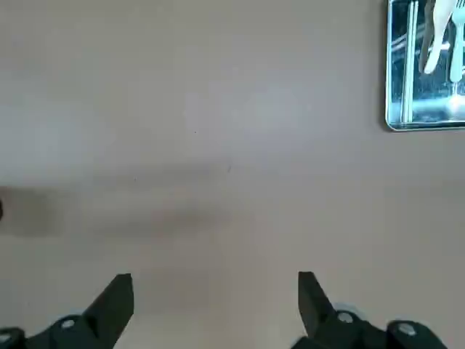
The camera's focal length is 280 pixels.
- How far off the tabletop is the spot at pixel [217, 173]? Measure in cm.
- 0.0 cm
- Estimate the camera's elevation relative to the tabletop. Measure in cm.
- 56.9 cm
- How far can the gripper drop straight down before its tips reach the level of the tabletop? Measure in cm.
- 42.1 cm
